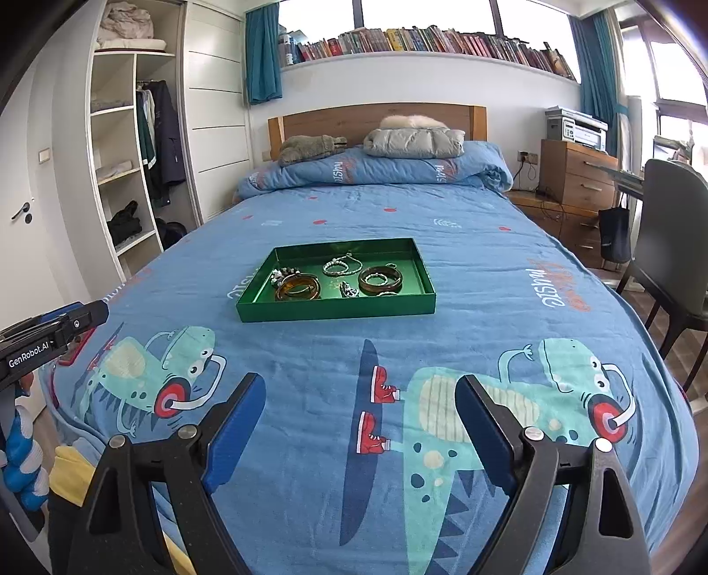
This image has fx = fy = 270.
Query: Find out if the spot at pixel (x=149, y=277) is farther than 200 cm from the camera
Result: no
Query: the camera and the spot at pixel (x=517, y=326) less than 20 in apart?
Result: yes
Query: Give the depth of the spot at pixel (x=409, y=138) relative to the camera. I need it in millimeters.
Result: 1231 mm
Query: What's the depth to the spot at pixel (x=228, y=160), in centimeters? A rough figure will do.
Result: 160 cm
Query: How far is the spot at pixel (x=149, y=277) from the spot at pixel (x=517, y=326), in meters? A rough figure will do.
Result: 0.90 m
